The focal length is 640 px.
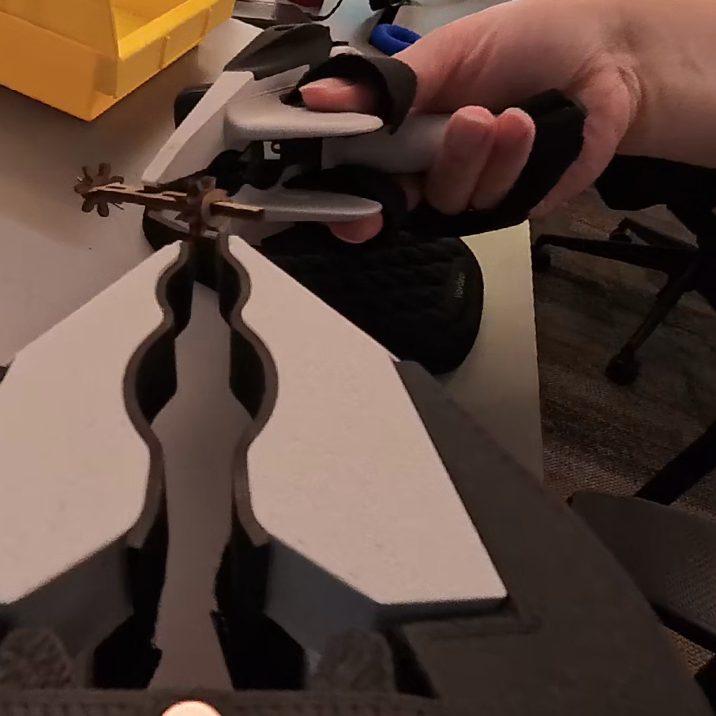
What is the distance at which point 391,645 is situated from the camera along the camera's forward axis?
6.7 centimetres

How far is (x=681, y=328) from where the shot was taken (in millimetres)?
1968

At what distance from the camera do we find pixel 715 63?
265 mm

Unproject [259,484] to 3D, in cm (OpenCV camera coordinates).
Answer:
(-1.3, 1.5, 7.8)

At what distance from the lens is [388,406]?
0.301ft

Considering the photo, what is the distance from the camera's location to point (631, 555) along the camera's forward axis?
45.4cm

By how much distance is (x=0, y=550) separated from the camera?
6.4 cm

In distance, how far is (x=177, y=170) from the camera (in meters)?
0.178

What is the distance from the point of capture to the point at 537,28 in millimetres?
242

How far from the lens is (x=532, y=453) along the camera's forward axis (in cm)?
31.6
